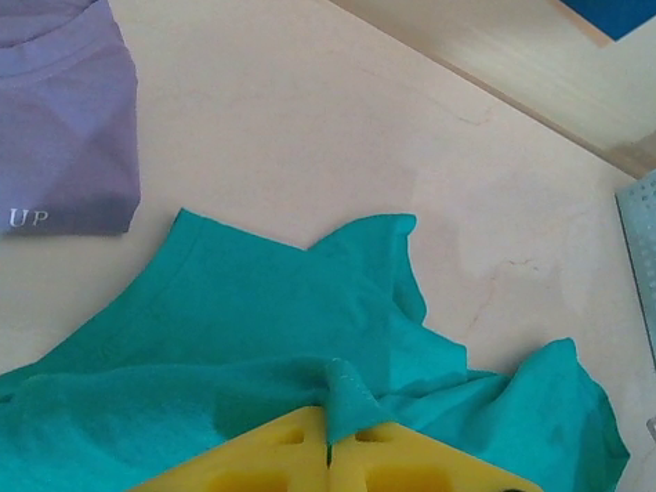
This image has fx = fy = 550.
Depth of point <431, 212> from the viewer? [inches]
20.7 in
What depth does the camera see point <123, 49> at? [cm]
34.8 cm
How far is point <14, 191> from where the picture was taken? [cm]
28.7 cm
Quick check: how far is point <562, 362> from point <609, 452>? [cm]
10.1 cm
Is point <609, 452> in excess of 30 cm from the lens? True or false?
true
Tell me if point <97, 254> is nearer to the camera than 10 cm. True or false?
false
